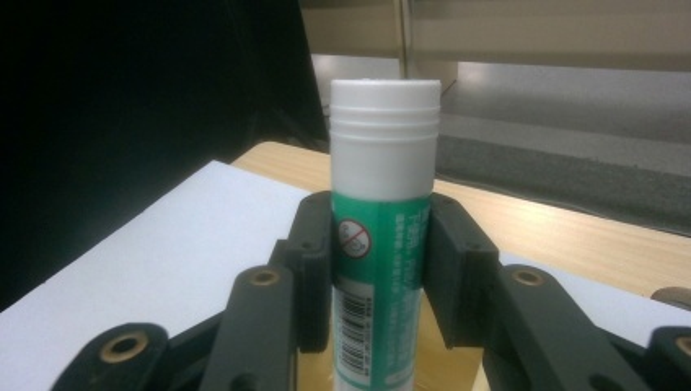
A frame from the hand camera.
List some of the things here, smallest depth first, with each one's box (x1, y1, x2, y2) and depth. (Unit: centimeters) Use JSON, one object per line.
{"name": "white paper sheet", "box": [500, 253, 691, 347], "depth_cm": 25.1}
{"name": "white paper sheet", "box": [0, 163, 306, 391], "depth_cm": 37.2}

